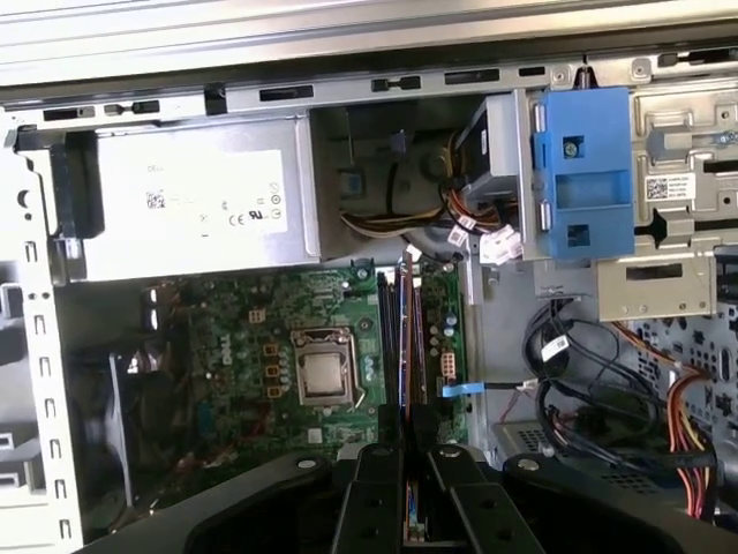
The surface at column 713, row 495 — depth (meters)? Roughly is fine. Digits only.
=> 0.25
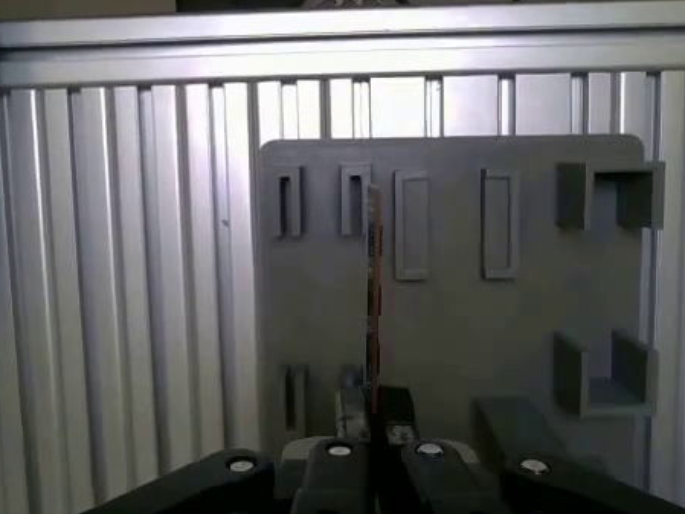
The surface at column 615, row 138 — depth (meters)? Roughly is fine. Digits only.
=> 0.32
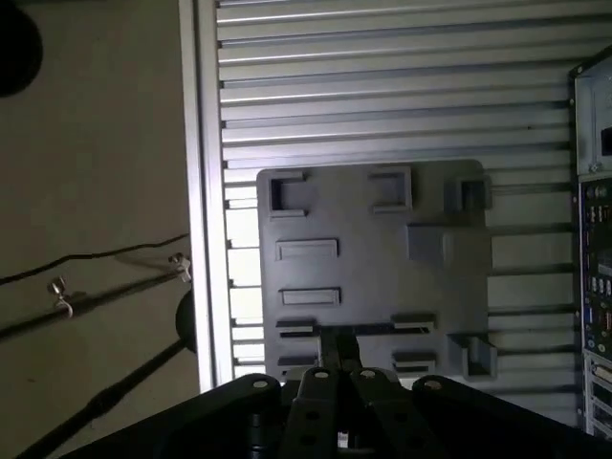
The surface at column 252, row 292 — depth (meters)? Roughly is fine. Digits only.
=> 0.38
